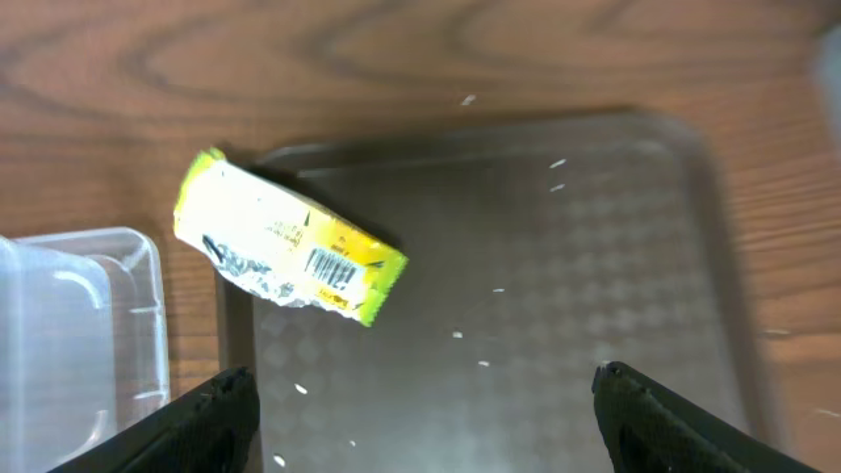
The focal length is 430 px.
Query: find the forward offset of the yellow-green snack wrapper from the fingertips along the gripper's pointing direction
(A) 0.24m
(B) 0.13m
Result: (B) 0.13m
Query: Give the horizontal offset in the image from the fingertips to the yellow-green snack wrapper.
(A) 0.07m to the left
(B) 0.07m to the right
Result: (A) 0.07m to the left
